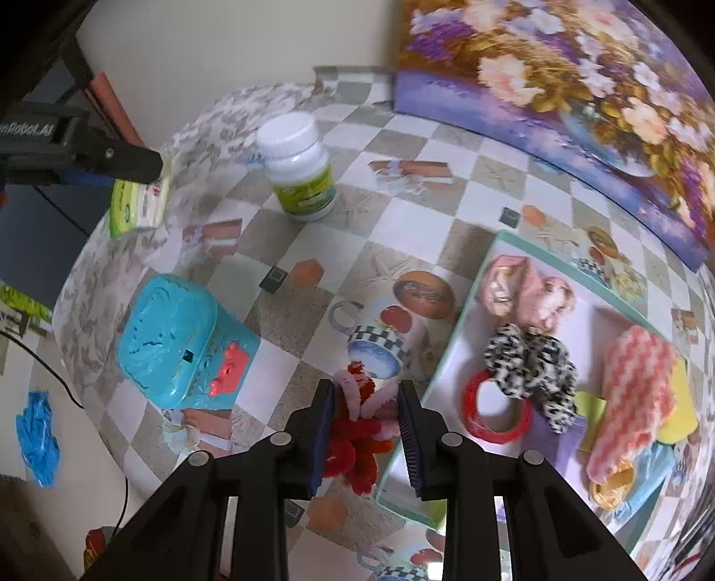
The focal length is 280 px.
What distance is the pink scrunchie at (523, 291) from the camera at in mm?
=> Approx. 175 mm.
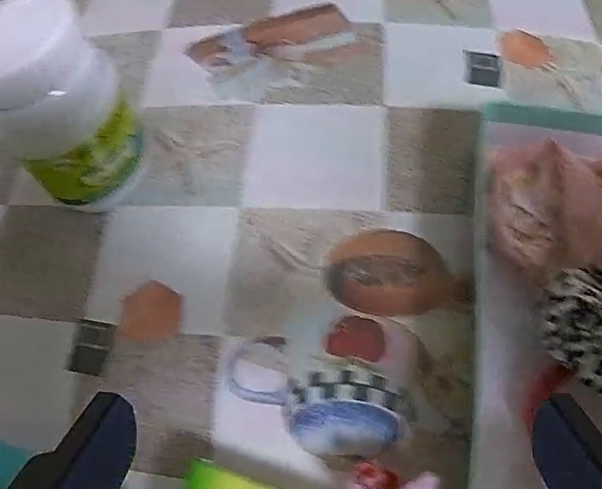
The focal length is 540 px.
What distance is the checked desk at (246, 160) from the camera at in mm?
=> Approx. 257 mm.
